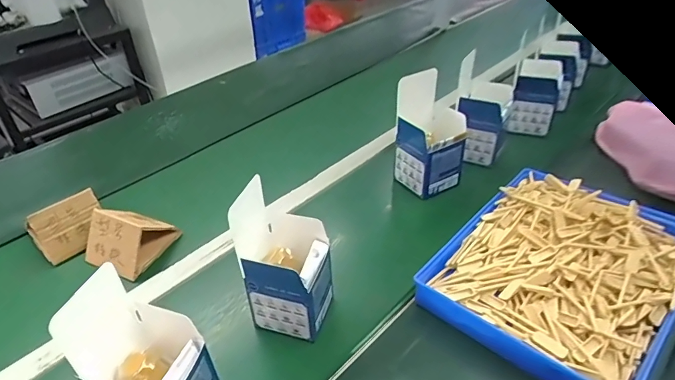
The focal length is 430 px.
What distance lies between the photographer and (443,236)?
82.0 cm

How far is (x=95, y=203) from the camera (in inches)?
25.89

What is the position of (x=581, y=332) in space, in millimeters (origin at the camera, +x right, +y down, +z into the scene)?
(253, 150, 483)

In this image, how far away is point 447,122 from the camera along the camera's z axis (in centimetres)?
79.5

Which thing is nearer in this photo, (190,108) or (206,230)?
(206,230)

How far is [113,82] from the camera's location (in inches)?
78.54

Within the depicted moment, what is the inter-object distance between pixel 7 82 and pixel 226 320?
1.95 meters

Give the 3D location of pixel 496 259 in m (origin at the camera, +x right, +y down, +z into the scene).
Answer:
(0.198, 0.089, 0.574)

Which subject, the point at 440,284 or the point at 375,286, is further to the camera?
the point at 375,286

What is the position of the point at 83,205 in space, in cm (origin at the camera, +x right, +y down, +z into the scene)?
(-40.2, 2.5, 64.7)

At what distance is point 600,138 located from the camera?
80.4 centimetres

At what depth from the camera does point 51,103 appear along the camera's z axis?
5.896 feet

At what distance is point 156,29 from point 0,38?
3.022 ft

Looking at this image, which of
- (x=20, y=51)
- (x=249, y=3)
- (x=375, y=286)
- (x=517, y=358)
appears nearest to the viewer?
(x=517, y=358)

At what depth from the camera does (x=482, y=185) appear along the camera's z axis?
30.96 inches

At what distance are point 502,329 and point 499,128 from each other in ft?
1.27

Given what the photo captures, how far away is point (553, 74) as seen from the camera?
84.7cm

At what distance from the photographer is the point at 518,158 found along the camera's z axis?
822 mm

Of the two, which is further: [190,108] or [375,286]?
[190,108]

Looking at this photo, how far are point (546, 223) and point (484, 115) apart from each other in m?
0.23

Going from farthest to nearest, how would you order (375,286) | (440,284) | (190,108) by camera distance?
1. (190,108)
2. (375,286)
3. (440,284)

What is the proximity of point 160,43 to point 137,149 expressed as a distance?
1897 millimetres

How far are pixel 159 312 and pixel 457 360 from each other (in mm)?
330
